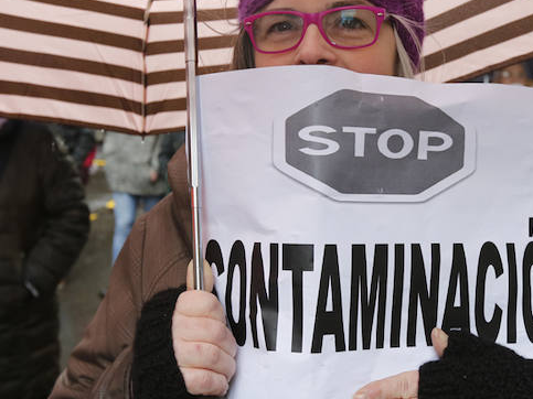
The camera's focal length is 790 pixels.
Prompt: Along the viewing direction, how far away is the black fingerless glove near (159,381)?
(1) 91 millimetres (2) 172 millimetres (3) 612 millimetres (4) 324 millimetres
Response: 3

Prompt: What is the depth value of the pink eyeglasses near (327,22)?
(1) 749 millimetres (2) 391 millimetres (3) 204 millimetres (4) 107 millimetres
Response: 1

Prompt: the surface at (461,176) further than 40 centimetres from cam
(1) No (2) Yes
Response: 2

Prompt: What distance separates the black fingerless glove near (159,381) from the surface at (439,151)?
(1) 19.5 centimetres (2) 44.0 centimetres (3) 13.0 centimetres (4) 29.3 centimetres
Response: 4

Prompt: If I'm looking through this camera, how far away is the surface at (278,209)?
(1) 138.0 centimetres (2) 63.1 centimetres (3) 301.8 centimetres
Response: 2

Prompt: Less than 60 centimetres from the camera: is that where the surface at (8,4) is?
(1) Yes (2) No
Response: 2

